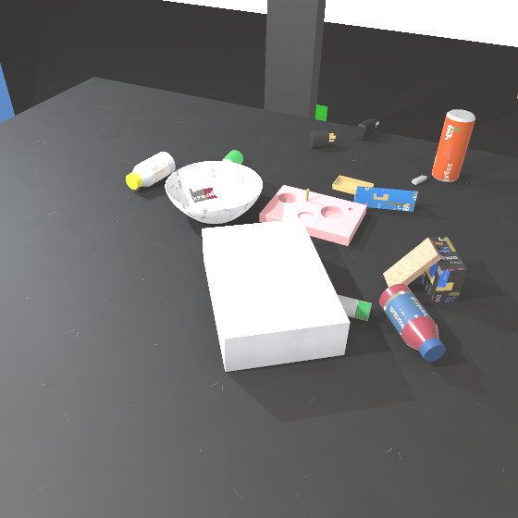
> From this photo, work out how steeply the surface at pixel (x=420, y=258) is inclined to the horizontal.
about 50 degrees
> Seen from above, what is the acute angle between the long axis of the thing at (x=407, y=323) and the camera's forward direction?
about 17 degrees
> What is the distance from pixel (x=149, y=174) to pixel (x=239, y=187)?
about 17.1 cm
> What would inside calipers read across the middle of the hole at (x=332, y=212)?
about 4.3 cm
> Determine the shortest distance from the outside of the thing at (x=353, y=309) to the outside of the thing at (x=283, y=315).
about 0.7 cm
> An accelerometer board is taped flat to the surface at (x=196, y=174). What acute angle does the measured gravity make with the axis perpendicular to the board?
about 58 degrees
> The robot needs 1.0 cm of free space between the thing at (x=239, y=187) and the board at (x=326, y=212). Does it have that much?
yes
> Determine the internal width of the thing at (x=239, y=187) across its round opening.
about 16.9 cm
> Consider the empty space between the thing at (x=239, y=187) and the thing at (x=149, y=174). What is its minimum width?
about 5.5 cm
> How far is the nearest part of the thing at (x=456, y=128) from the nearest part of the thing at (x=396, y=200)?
about 10.9 cm
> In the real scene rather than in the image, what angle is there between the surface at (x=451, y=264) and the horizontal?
about 0 degrees
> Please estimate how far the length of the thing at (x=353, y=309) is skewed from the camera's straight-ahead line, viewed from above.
about 71 degrees
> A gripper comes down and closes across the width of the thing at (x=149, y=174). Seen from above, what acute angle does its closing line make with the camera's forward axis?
about 56 degrees
